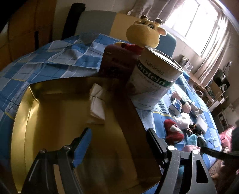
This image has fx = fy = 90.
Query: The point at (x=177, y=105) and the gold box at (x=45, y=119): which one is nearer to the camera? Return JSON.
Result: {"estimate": "gold box at (x=45, y=119)"}
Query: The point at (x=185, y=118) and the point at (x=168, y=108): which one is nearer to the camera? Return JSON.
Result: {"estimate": "point at (x=185, y=118)"}
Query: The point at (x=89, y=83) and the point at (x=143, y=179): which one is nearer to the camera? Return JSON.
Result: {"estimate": "point at (x=143, y=179)"}
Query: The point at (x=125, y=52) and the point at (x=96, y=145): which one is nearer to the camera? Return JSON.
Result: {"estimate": "point at (x=96, y=145)"}
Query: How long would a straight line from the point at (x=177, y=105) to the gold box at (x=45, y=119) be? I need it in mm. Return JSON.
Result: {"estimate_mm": 464}
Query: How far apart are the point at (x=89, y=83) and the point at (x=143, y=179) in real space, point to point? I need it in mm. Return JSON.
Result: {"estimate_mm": 279}
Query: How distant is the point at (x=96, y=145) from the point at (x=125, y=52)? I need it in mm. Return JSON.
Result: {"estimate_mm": 266}
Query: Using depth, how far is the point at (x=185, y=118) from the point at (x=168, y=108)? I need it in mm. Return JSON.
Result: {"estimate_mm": 86}
